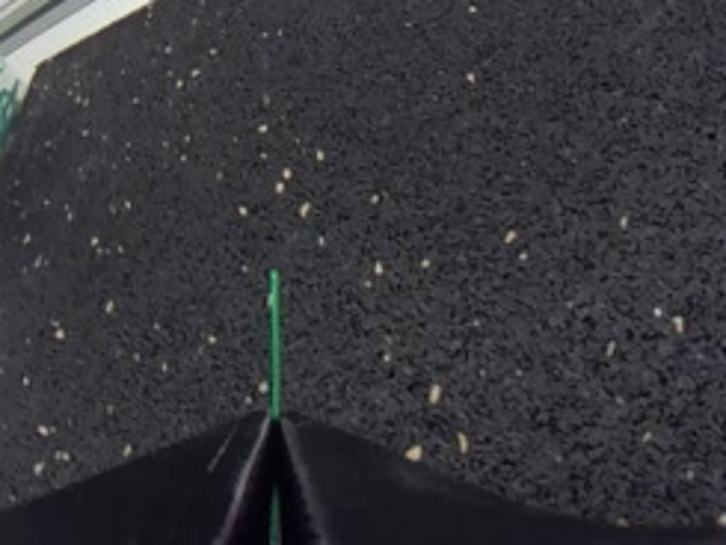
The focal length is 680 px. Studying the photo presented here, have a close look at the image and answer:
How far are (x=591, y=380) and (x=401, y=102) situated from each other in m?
0.137

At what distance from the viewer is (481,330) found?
20.4 cm

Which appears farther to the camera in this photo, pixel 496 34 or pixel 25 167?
pixel 25 167

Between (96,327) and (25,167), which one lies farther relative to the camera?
(25,167)

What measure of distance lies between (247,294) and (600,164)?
138 mm

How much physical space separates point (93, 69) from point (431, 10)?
0.260 meters

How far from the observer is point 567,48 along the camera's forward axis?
0.235 m

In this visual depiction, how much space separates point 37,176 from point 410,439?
1.045ft

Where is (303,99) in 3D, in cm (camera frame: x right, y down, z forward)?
(-2.6, -7.7, 29.3)

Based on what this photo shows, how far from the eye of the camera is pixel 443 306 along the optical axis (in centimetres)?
21.5

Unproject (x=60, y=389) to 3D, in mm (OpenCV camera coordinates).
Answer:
(-140, 56, 289)

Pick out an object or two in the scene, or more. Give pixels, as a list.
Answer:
- tie (274, 342)

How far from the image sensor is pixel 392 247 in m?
0.235

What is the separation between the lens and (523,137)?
22.8 cm

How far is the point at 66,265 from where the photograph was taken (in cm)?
33.1

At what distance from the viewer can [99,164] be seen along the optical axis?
361 mm

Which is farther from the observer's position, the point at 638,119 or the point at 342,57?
the point at 342,57

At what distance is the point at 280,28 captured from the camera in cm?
33.0
